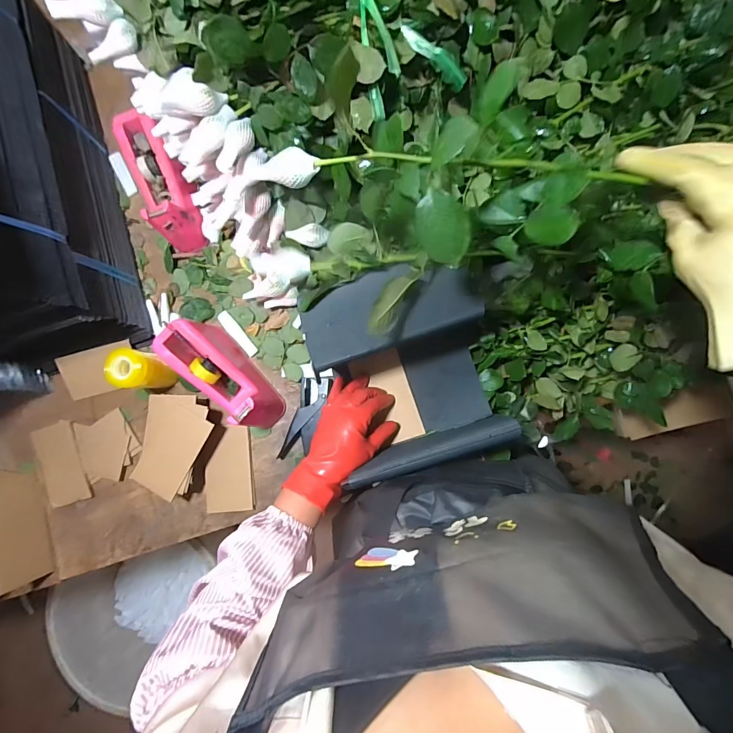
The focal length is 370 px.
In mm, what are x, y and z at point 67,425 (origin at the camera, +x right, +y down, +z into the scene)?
(-530, 106, 657)

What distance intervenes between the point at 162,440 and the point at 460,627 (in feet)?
1.79

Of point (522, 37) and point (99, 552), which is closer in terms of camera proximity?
point (522, 37)

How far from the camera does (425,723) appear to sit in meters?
0.18

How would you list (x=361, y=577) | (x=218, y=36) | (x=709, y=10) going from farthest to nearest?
1. (x=709, y=10)
2. (x=218, y=36)
3. (x=361, y=577)

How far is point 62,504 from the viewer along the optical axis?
66.3cm

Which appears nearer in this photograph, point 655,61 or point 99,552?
point 655,61

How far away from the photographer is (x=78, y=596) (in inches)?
46.27

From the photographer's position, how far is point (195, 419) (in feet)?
1.93

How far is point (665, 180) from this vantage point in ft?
0.95

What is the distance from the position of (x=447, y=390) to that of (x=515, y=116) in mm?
347

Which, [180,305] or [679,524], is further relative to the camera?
[679,524]

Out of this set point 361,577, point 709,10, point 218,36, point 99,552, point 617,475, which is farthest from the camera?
point 617,475

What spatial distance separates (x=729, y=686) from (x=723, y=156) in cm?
33.2

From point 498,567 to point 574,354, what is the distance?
16.81 inches

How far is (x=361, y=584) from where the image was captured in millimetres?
256

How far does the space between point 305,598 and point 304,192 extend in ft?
1.67

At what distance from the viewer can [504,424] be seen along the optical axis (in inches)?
17.38

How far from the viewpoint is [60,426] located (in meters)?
0.66

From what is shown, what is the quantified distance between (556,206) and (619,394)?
405 millimetres

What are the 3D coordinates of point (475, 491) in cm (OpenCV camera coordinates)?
(12.3, 14.1, 41.7)

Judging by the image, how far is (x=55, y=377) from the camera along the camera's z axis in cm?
67.0

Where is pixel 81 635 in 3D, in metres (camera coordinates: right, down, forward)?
(-0.915, 0.863, 1.190)
